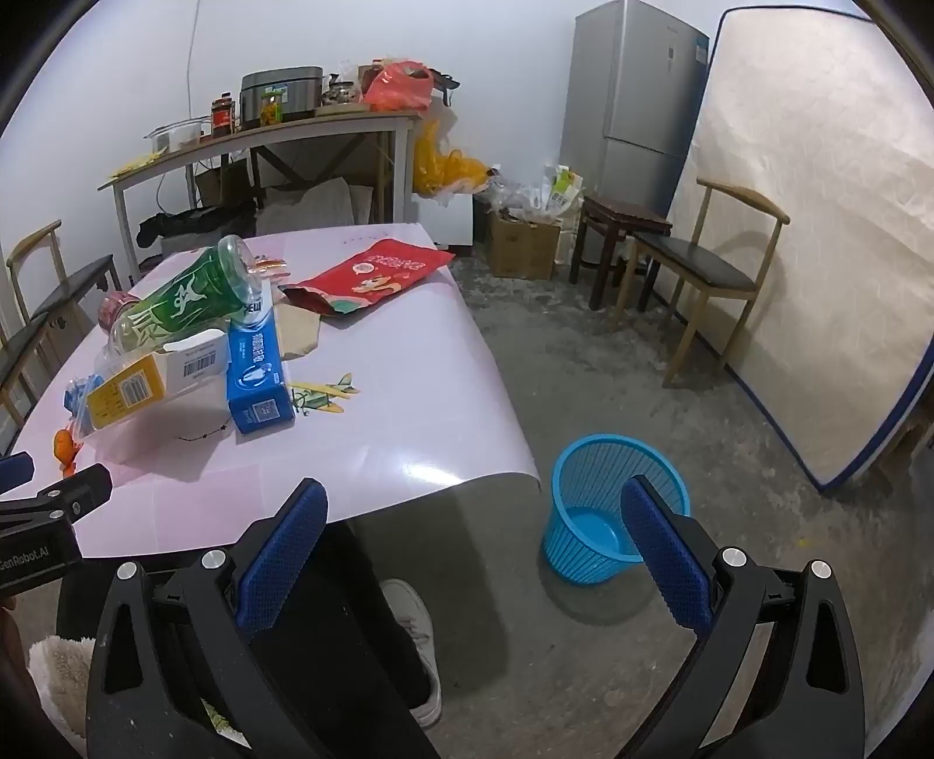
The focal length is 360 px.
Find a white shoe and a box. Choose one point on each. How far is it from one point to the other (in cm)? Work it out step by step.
White shoe: at (407, 604), depth ≈ 50.7 cm
Box: at (520, 249), depth ≈ 157.0 cm
Offset across the image ≈ 103.5 cm
Depth offset = 157.0 − 50.7 = 106.3 cm
Total distance = √(offset across the image² + depth offset²) = √(103.5² + 106.3²) = 148.4 cm
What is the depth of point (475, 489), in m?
0.772
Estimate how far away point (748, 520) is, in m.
0.727
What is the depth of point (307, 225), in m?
1.331
